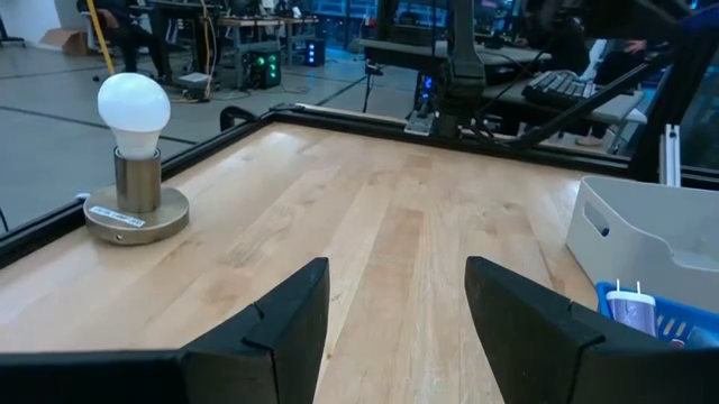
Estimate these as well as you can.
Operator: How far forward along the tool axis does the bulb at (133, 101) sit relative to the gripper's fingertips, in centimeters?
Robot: 23.6
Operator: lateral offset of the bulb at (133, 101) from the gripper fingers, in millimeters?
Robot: left: 215
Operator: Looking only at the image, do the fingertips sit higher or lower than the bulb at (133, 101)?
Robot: lower
